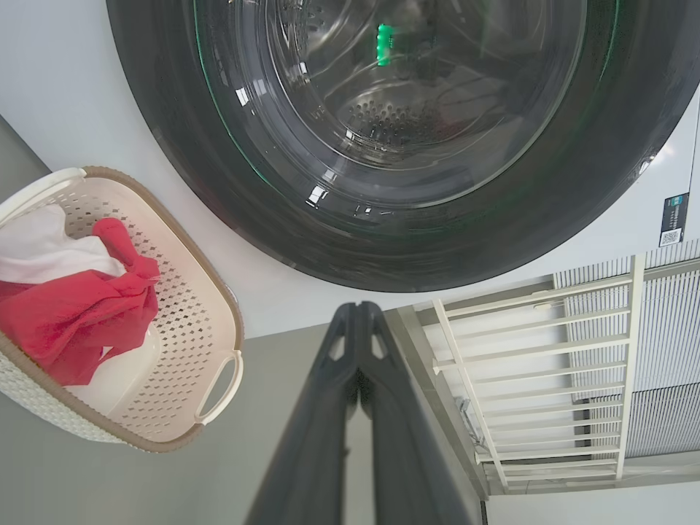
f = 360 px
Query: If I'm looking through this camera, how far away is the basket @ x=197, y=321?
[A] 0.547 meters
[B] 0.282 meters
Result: [A]
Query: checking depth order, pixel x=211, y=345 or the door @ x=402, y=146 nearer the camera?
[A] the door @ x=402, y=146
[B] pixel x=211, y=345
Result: [A]
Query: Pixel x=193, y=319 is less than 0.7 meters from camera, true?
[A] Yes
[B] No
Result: [A]
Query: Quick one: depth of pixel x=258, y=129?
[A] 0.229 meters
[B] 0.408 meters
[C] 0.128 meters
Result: [B]
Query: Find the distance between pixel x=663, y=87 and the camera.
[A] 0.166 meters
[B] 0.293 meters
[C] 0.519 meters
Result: [B]
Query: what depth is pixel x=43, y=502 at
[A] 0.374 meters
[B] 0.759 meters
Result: [A]
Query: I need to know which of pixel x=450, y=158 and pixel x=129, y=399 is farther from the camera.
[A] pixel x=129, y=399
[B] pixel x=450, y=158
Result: [A]
